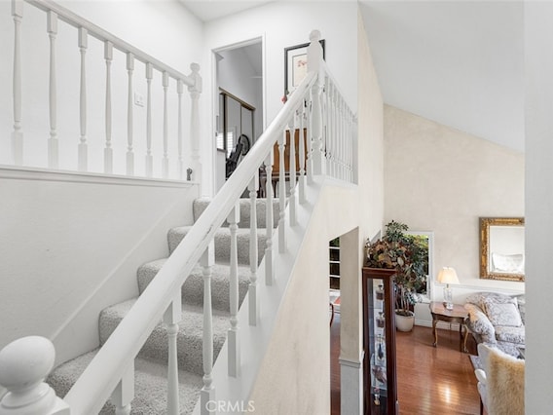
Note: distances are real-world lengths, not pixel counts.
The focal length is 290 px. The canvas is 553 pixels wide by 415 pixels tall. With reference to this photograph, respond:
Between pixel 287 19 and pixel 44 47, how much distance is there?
2.48 meters

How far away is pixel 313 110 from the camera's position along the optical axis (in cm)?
191

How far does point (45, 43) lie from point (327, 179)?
232 cm

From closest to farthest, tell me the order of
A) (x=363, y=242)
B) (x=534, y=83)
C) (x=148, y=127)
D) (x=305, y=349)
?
(x=534, y=83), (x=305, y=349), (x=148, y=127), (x=363, y=242)

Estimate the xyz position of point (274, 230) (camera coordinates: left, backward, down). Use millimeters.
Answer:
(16, -1576, 122)

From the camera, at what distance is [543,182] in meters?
1.04

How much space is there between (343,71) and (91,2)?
7.99 feet

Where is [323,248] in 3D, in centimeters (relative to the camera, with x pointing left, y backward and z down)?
(-30, -190, 26)

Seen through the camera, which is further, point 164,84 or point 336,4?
point 336,4

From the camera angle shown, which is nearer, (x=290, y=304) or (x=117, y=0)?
(x=290, y=304)

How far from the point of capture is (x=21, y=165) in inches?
49.4

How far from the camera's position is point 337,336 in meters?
5.84

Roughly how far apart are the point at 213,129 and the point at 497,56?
3176 mm

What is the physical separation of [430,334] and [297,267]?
6.08m

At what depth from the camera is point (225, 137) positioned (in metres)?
4.21

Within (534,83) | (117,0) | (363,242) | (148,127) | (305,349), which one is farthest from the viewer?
(363,242)

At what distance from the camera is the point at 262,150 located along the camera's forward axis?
1210mm

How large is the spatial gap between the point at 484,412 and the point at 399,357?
1.43 meters

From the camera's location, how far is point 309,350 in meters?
1.60

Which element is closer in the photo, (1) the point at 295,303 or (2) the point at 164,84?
(1) the point at 295,303

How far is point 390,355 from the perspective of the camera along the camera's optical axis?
3422mm

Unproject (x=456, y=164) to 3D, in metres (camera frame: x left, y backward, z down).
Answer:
(-3.62, -6.14, -0.88)

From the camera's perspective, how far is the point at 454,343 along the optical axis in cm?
583
